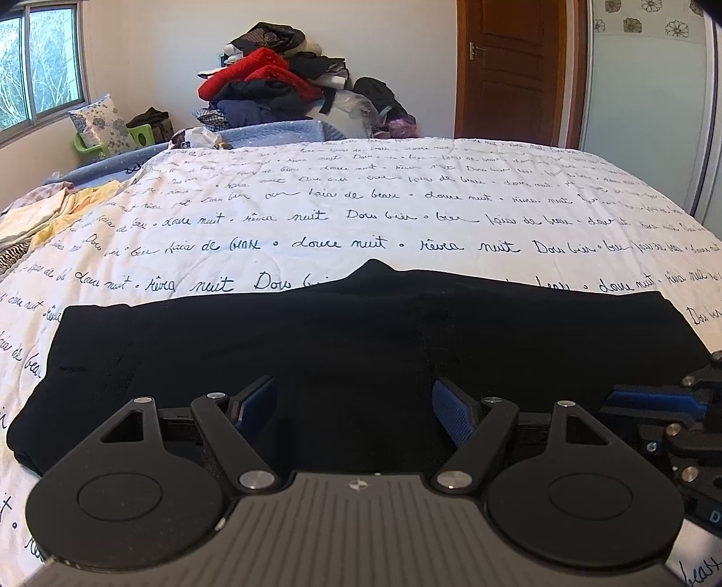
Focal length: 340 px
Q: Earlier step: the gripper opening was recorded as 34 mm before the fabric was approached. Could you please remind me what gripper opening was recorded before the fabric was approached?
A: The recorded gripper opening was 34 mm.
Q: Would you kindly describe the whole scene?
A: A black garment lies spread out on a bed covered with a white sheet printed with dark cursive writing, and a dark gripper is in the foreground. Behind the bed there is a tall heap of clothes and fabric against a pale wall. A window is on the left, and a brown door and a pale panel with flower decorations are on the right.
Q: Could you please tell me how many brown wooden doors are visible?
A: There is one brown wooden door visible.
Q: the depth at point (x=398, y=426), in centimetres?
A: Approximately 16.2 cm
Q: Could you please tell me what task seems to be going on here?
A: Folding or laying out clothing
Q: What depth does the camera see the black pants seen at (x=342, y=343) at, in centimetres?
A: Approximately 21.1 cm
